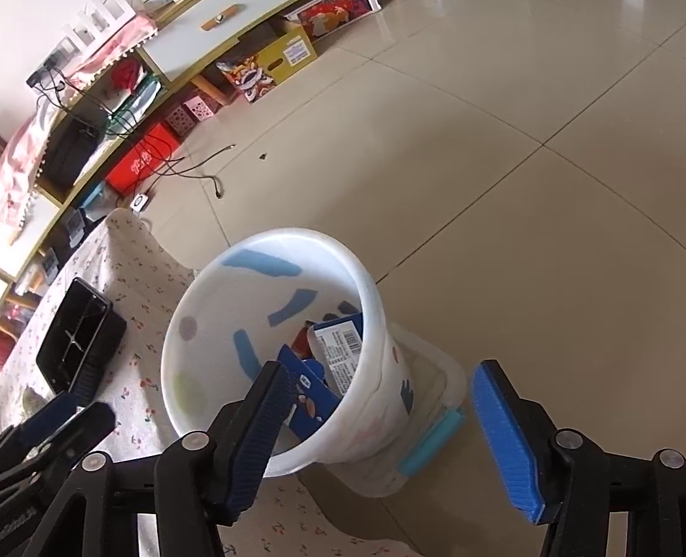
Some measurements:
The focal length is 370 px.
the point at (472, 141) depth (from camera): 25.8 inches
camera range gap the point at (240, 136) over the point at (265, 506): 28.4 inches
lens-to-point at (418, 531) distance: 15.9 inches
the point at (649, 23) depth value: 24.2 inches
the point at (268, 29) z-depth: 44.9 inches
